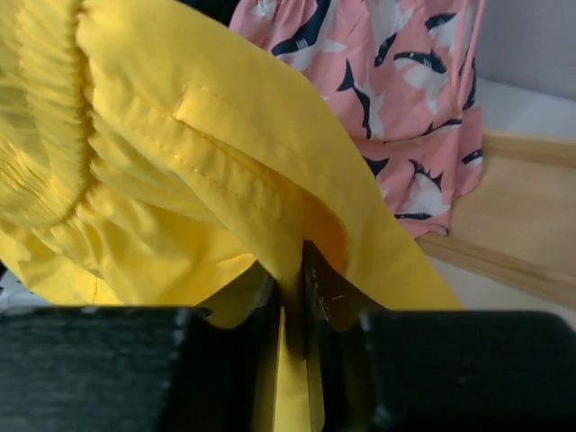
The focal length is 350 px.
distance camera pixel column 230, row 188
[cm] No need to be exact. Say it as you would aloud.
=> eleven centimetres
Determine whether pixel column 525, row 45 is located at a distance greater than 80 centimetres from the camera. Write 1 for yes and 0 for no.
=> 0
Along the viewing direction, how far away is pixel column 236, row 94? [cm] No need to be exact. Say it as you would aloud.
=> eleven centimetres
Who's farther from the camera here, pixel column 409, row 195 or pixel column 179, row 108?
=> pixel column 409, row 195
Checking: how far is pixel column 160, row 107 from my camera right now? [cm] No need to be exact. Say it as you would aloud.
=> eleven centimetres
Let me know the depth of pixel column 416, row 79. [cm] No need to be exact. Say it as you would aloud.
=> fifty centimetres
Please determine how far apart pixel column 230, row 188 and pixel column 179, row 108 are. [cm] No need to be exact. Say it as you would aloud.
=> three centimetres
